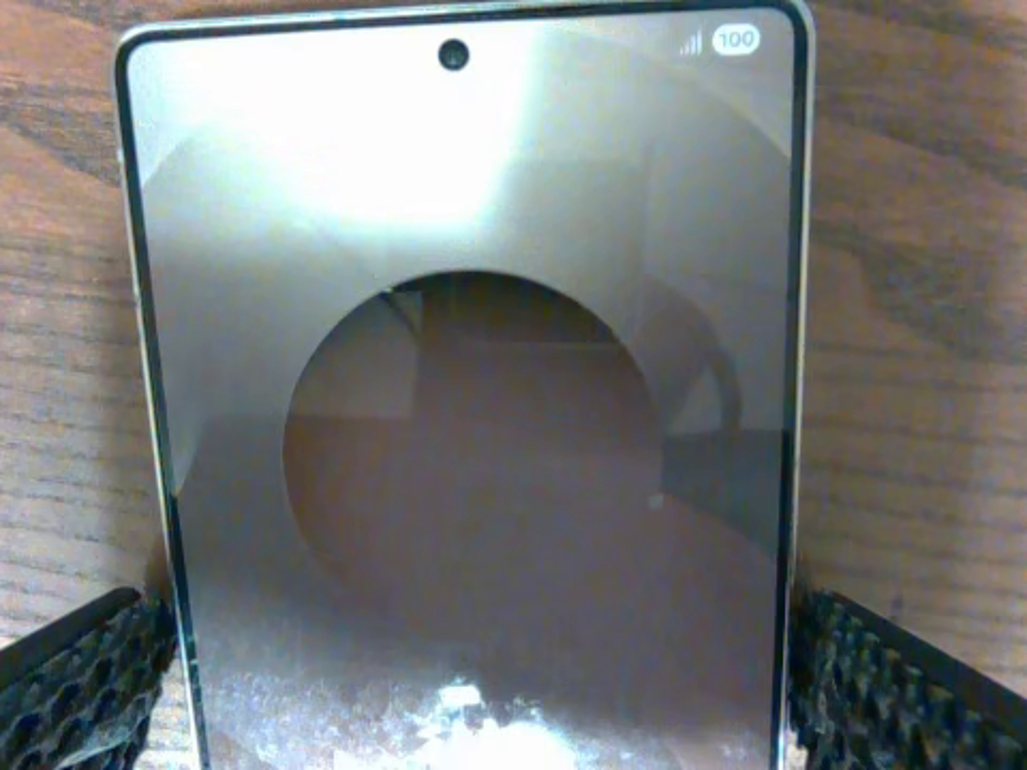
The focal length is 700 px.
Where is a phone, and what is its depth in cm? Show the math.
Location: (467, 195)
Edge pixels: (149, 389), (799, 383)
Size in the image = sqrt((799 - 149)^2 + (389 - 383)^2) = 650 px
Actual size ≈ 8.1 cm
Depth = focal length * actual size / size in the image = 700 * 8.1 / 650 = 8.7 cm
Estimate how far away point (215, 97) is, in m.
0.078
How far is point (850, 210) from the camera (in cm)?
8.7
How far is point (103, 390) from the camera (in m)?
0.091
